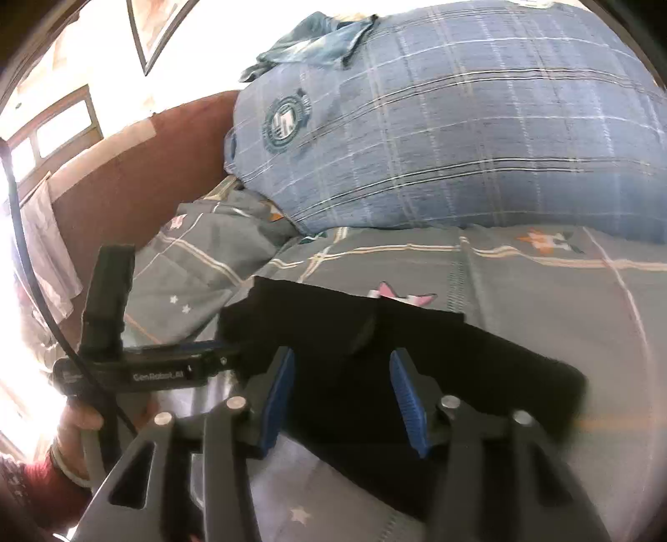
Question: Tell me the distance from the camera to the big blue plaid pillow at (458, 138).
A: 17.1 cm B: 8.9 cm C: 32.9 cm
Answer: C

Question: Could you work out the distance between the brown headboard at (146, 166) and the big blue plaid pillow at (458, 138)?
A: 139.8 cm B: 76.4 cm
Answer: B

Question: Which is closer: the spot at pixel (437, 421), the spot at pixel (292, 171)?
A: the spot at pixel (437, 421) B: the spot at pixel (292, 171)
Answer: A

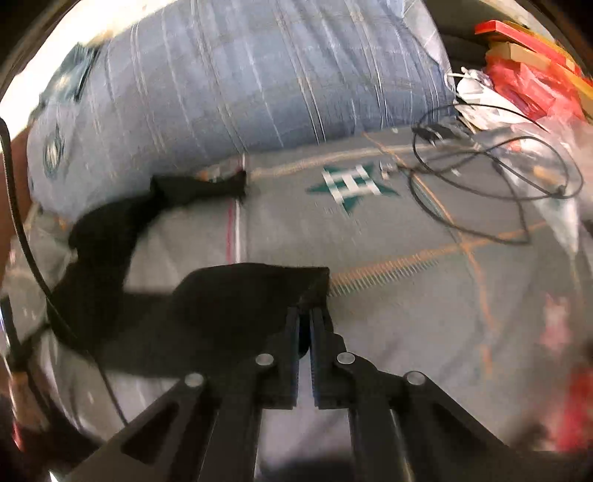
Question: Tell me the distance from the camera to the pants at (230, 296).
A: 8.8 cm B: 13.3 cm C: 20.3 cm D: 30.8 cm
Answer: C

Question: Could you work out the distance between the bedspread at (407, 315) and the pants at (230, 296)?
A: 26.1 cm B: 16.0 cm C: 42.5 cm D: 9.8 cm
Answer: B

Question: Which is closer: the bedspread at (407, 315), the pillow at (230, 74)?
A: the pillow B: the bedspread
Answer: B

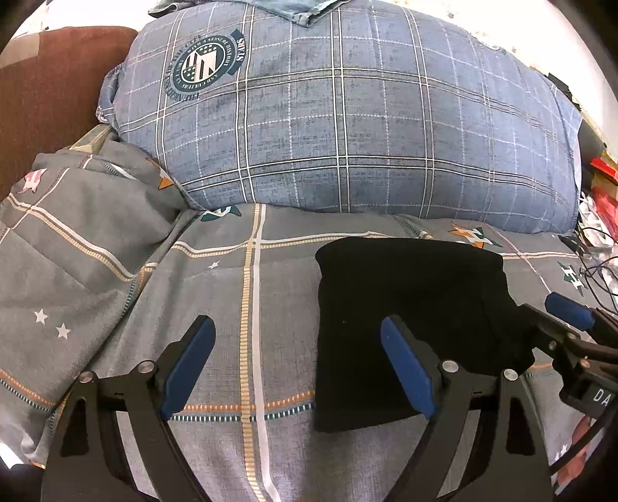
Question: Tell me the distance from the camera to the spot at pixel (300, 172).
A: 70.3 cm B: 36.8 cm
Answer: B

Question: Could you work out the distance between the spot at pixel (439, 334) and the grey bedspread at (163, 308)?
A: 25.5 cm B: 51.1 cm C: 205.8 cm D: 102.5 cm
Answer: A

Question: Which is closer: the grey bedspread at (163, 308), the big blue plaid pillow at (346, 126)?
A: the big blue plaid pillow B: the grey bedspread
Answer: B

